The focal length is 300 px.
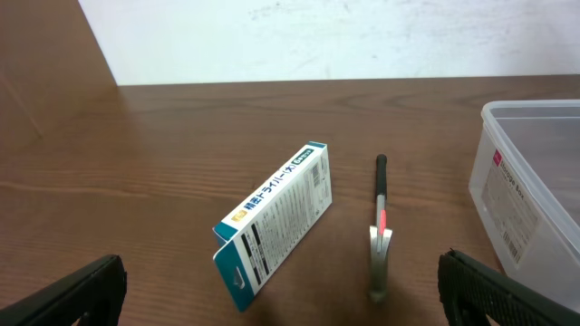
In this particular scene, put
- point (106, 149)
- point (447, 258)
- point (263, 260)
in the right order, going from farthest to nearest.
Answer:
1. point (106, 149)
2. point (263, 260)
3. point (447, 258)

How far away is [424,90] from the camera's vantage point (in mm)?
530

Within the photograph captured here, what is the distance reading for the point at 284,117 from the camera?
0.49m

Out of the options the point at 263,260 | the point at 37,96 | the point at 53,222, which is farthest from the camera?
the point at 37,96

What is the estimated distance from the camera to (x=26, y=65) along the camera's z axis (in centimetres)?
49.4

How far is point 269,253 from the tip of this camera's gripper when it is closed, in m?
0.16

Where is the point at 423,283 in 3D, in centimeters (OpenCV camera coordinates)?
(11.1, 10.2, 24.7)

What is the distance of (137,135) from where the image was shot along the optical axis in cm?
49.4

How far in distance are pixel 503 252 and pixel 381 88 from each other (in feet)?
1.22

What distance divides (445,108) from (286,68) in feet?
1.01

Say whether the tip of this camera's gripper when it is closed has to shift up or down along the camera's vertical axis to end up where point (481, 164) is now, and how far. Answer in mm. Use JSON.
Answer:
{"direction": "up", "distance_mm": 33}

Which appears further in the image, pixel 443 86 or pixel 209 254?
pixel 443 86

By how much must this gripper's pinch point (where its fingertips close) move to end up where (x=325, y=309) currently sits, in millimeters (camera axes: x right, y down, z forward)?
(28, 85, 143)

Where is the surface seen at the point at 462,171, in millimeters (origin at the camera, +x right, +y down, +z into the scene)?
(205, 10, 352)

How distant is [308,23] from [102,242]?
476 mm

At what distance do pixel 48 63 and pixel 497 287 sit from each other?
708 mm

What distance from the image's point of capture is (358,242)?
0.29 meters

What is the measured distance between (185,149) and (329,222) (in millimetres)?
256

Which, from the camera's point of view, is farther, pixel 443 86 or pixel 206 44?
pixel 206 44

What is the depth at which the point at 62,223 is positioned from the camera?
0.34m

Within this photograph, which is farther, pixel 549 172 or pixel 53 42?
pixel 53 42

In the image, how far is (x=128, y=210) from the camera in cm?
35.1

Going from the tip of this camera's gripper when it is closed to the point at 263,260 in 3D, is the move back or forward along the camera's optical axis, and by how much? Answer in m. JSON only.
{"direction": "forward", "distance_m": 0.150}

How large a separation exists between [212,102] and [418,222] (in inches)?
16.84

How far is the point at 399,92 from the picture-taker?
0.53 meters

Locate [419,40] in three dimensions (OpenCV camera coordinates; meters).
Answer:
(0.230, -0.224, 0.530)

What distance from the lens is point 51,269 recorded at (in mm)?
293
